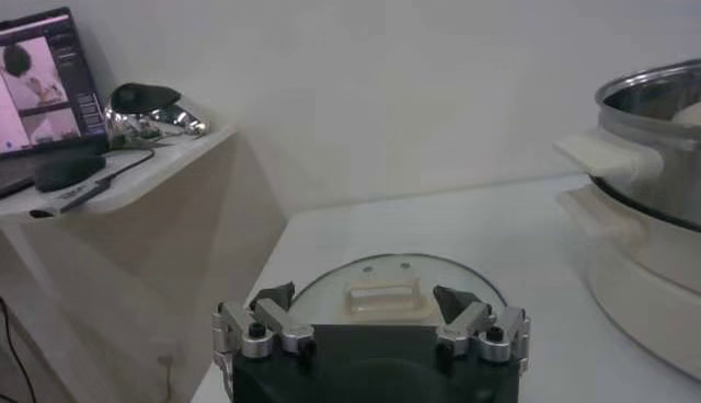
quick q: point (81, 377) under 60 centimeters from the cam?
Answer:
No
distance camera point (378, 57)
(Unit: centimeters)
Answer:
Approx. 62.1 centimeters
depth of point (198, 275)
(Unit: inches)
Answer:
Approx. 35.6 inches
